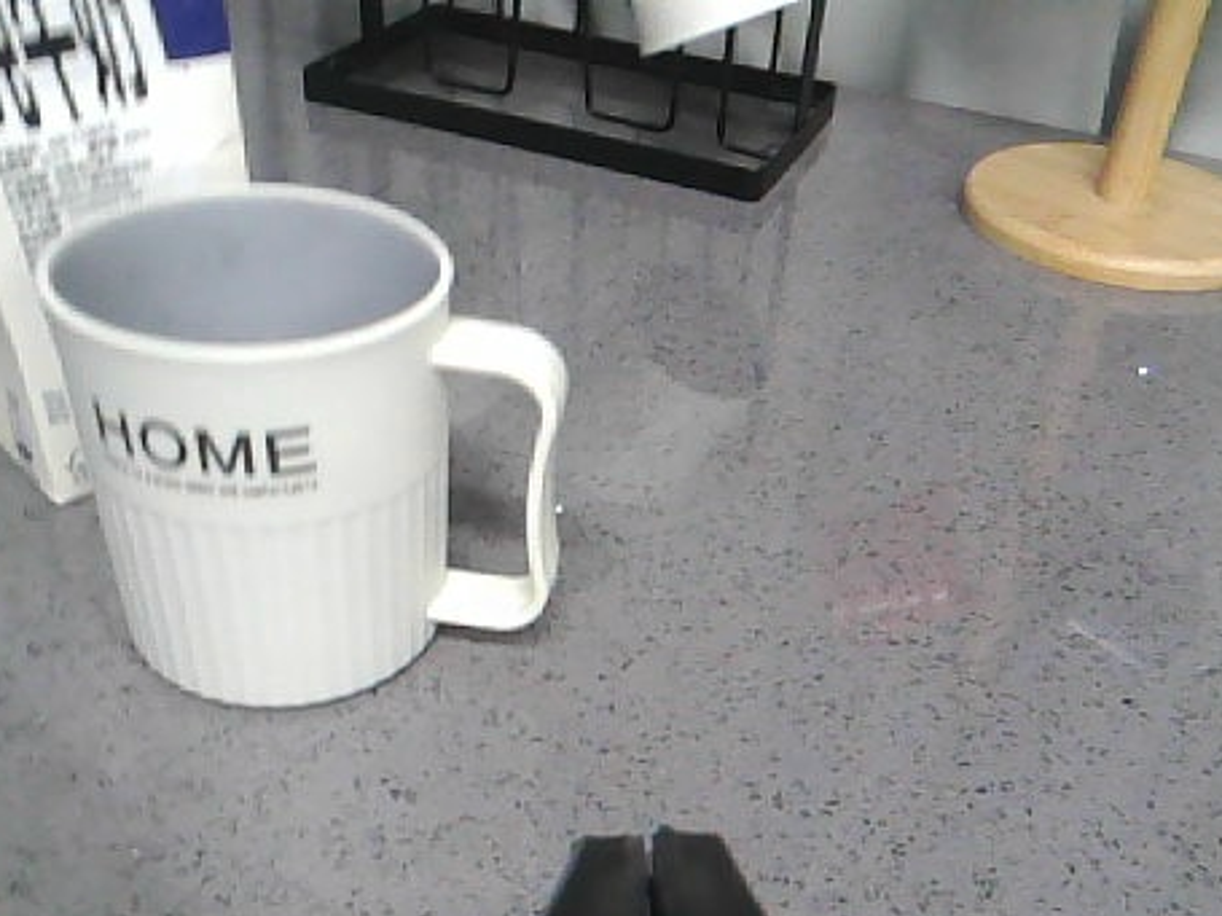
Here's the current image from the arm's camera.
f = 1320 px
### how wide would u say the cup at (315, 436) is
10.3 cm

